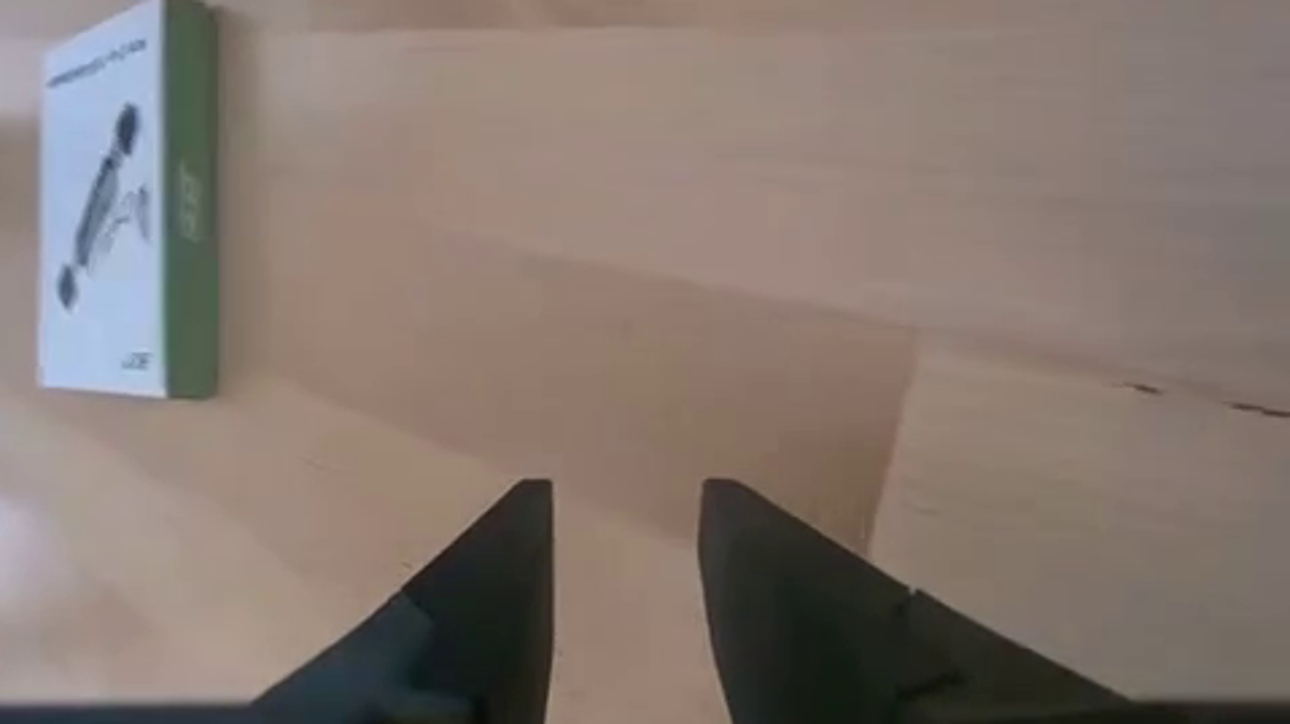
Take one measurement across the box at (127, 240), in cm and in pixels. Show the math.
Physical size ≈ 11.3 cm
Opposite edges: (127, 12), (127, 391)
Size in pixels = 391 - 12 = 379 px
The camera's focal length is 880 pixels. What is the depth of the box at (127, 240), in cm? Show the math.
Distance from the camera = focal length × physical size / size in pixels = 880 × 11.3 / 379 = 26.2 cm
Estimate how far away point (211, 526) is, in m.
0.263
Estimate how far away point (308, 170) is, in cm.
23.2
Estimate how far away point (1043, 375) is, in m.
0.125
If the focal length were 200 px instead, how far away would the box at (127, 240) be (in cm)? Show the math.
Distance from the camera = focal length × physical size / size in pixels = 200 × 11.3 / 379 = 6.0 cm
